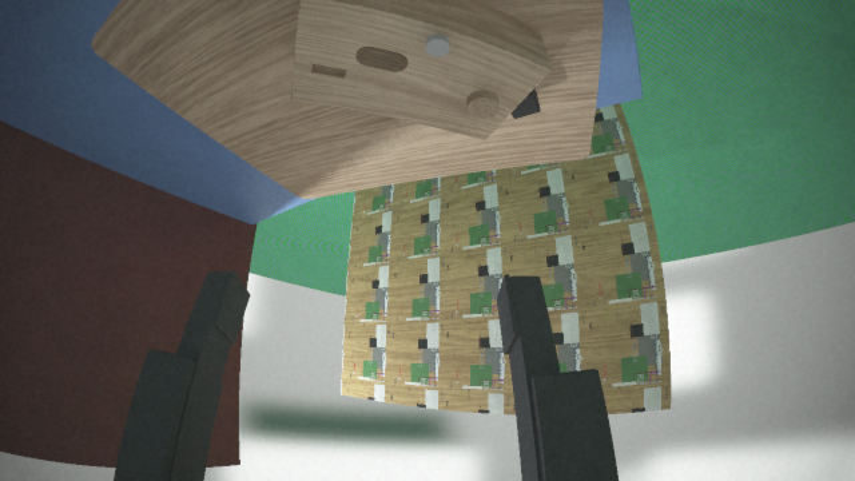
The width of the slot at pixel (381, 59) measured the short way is 2.0 centimetres.
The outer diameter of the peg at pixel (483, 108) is 2.7 centimetres.
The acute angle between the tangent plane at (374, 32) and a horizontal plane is 0°.
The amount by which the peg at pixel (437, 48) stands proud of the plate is 0.7 centimetres.
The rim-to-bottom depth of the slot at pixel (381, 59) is 1.7 centimetres.
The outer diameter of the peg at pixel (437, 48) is 1.6 centimetres.
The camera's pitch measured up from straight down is 71°.
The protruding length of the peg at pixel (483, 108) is 0.9 centimetres.
